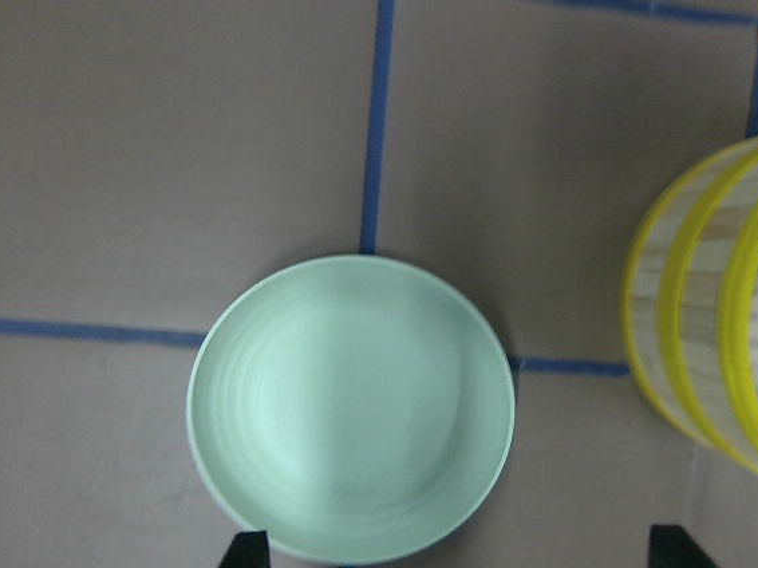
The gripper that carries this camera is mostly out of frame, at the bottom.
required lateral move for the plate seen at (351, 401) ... Left.
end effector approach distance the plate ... 24cm.
